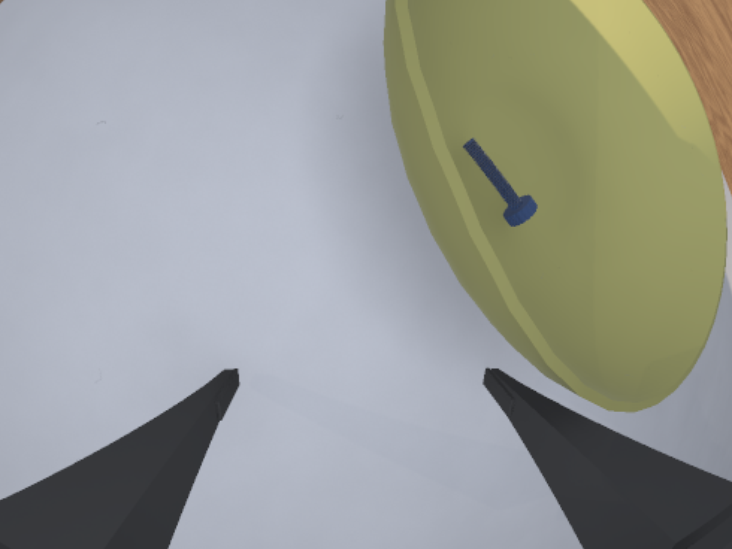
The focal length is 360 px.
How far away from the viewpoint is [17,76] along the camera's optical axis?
83 mm

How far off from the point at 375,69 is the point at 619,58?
0.462 ft

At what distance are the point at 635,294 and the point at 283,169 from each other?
0.168 meters

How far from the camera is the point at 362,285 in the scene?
5.05 inches

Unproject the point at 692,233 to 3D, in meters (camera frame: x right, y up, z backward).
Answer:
(0.172, 0.019, -0.135)

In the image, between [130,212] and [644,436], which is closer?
[130,212]

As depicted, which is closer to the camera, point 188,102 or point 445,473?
point 188,102

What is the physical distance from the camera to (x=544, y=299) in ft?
0.452

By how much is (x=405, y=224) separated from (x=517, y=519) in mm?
169

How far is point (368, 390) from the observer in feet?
0.422

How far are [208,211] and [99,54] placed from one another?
0.281ft

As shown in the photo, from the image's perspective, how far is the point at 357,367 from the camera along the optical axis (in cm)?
12.7

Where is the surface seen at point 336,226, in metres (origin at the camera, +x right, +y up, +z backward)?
(-0.010, 0.017, -0.126)

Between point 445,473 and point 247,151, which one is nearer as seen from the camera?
point 247,151

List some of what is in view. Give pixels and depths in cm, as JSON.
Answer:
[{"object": "bowl", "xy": [562, 139], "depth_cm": 16.0}, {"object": "bolt", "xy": [517, 206], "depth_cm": 13.3}]

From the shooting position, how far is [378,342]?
130mm

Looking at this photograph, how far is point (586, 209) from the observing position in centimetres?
16.3

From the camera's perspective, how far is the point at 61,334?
0.094 meters
